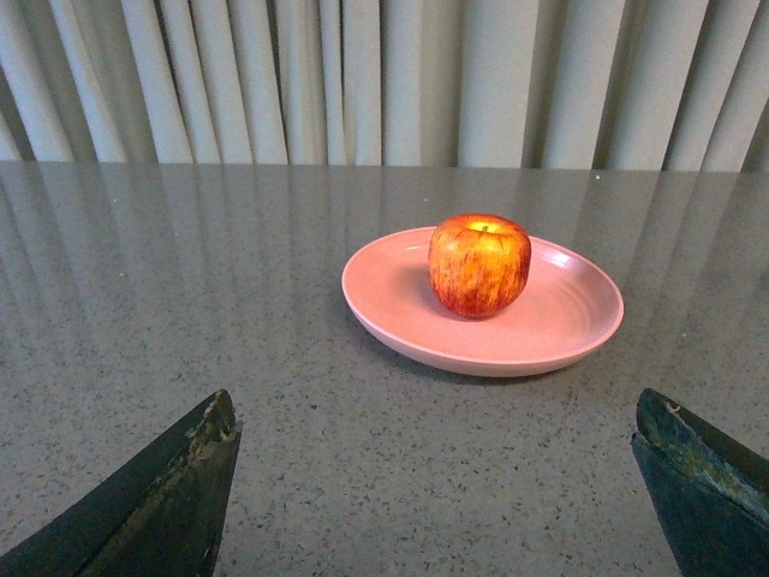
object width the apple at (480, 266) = 66 millimeters
